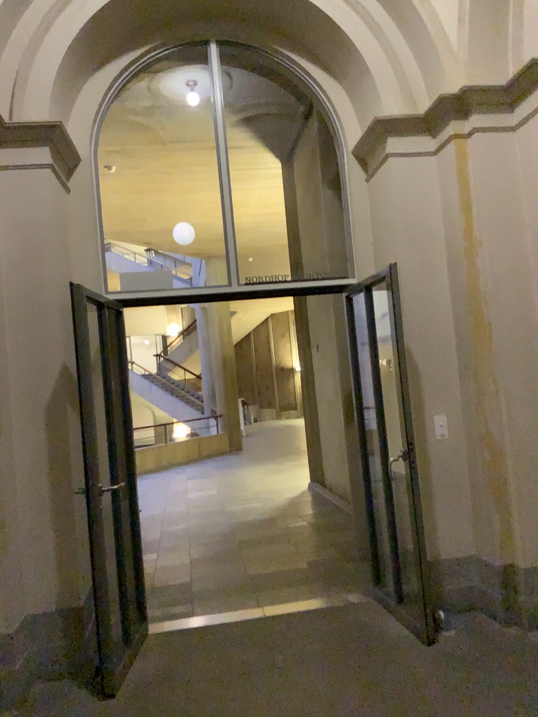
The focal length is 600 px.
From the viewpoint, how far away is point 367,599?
12.8 feet

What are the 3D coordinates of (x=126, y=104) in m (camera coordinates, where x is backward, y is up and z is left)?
(-4.80, 1.98, 1.14)

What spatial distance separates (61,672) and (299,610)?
1.45m

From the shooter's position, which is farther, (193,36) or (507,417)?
(193,36)

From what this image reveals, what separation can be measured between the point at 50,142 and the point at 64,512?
2.14 metres

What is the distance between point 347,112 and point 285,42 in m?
0.68

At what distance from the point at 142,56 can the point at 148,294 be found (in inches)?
65.3

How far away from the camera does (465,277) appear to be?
11.9ft

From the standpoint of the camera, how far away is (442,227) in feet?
12.2

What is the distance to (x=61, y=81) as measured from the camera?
3609mm

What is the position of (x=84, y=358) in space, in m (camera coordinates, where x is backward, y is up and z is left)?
(-3.54, -0.05, 1.09)

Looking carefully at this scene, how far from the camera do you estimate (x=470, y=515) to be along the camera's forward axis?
3646 mm

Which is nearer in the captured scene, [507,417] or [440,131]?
[507,417]

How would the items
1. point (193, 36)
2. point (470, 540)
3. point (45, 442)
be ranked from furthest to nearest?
point (193, 36) → point (470, 540) → point (45, 442)

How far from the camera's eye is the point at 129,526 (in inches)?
143

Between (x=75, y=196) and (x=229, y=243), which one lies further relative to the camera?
(x=229, y=243)

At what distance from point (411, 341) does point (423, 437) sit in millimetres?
619

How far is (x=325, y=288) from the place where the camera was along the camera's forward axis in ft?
13.0

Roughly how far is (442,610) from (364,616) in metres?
0.48

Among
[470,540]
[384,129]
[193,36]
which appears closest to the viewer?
[470,540]

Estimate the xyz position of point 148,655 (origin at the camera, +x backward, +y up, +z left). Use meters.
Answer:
(-3.43, -1.75, 0.68)

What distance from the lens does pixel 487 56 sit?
3566mm

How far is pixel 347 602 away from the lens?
3.89m
